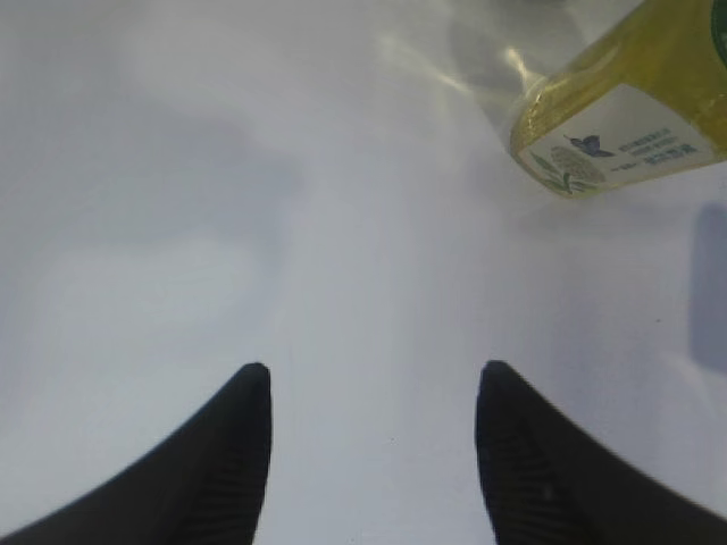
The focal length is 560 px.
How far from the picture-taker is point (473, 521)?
0.967 feet

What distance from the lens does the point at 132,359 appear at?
0.284 meters

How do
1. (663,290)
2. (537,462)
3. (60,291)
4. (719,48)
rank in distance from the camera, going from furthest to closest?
(663,290)
(60,291)
(719,48)
(537,462)

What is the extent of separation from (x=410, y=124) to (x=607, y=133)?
0.361 feet

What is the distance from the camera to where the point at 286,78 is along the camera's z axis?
29.6 centimetres

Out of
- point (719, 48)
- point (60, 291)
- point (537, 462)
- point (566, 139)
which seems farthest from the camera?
point (60, 291)

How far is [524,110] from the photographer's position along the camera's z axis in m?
0.295

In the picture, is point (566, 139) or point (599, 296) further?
point (599, 296)

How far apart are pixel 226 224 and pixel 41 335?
106 mm

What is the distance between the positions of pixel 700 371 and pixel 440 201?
0.171m

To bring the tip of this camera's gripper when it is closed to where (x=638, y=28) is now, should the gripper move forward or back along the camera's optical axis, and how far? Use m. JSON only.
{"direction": "forward", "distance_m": 0.071}

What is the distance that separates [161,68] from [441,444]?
24.4cm

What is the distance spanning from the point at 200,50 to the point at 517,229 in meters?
0.192

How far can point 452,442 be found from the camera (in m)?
0.295

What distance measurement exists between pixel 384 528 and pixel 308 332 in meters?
0.108

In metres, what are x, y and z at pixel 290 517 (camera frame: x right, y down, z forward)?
(-0.037, 0.134, 0.287)

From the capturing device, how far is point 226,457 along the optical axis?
0.087 metres

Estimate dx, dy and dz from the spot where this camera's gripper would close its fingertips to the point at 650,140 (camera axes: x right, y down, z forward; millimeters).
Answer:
(101, -73, 82)

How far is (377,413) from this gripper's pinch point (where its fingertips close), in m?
0.180

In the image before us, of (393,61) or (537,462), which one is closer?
(537,462)

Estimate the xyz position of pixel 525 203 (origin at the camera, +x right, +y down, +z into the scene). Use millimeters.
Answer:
(88, -27, 304)

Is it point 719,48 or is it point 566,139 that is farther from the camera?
point 566,139

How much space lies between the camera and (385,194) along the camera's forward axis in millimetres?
298

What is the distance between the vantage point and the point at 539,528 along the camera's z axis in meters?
0.084

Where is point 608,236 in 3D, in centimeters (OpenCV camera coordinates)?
(13.4, -1.0, 30.8)

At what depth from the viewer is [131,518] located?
66mm

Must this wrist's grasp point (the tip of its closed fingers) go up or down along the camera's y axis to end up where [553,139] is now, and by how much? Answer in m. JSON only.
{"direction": "up", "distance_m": 0.084}
